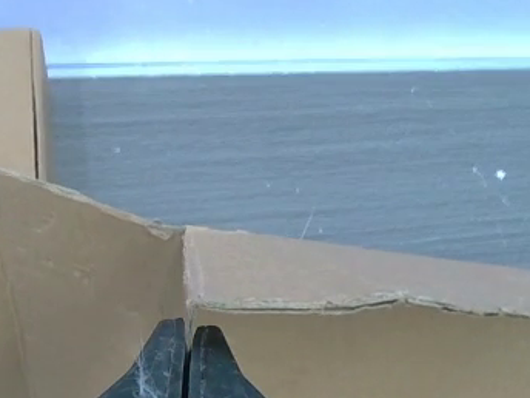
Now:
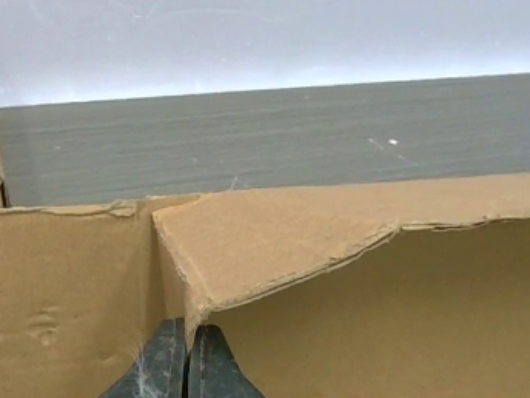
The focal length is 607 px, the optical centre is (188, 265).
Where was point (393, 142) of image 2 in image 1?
[500, 175]
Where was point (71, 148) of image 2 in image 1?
[132, 155]
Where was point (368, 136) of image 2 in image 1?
[473, 163]
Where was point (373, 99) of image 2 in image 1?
[492, 99]
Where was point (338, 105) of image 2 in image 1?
[447, 107]
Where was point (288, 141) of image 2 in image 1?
[379, 163]
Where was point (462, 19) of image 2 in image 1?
out of view
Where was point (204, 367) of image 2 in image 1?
on the gripper
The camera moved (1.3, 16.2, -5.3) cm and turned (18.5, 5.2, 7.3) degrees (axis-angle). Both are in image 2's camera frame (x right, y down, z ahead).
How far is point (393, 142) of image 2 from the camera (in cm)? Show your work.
Same point in image 1: (500, 175)
Lens distortion: small
With the camera's turn undone = (500, 175) rotated by (-18.5, -5.2, -7.3) degrees = (431, 338)
Shift in y = 338 - 142 = 196 px
Pixels from centre = 338 - 265 = 73 px
Depth = (focal length * move down - pixels from centre * move ahead) / shift = (607 * 16.2 - 73 * (-5.3)) / 196 = (9833.4 - (-386.9)) / 196 = 10220.3 / 196 = 52.1 cm
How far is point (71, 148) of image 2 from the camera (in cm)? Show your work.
Same point in image 1: (132, 155)
Lens distortion: small
With the camera's turn undone = (132, 155) rotated by (-18.5, -5.2, -7.3) degrees = (75, 364)
Shift in y = 364 - 148 = 216 px
Pixels from centre = 364 - 265 = 99 px
Depth = (focal length * move down - pixels from centre * move ahead) / shift = (607 * 16.2 - 99 * (-5.3)) / 216 = (9833.4 - (-524.7)) / 216 = 10358.1 / 216 = 48.0 cm
